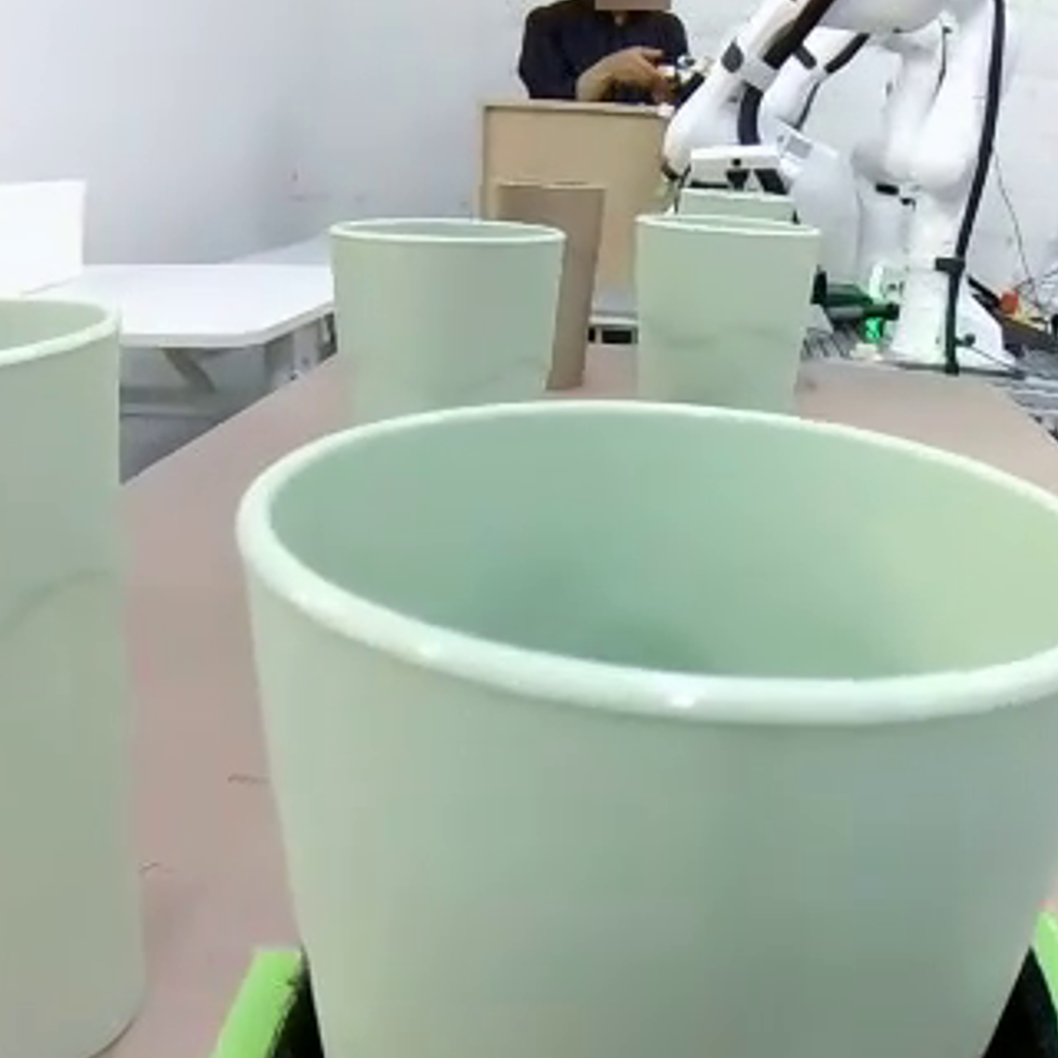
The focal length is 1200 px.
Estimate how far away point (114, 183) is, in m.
2.228
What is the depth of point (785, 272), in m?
0.518
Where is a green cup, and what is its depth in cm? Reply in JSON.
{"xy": [444, 299], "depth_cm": 40.5}
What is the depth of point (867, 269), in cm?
283.2
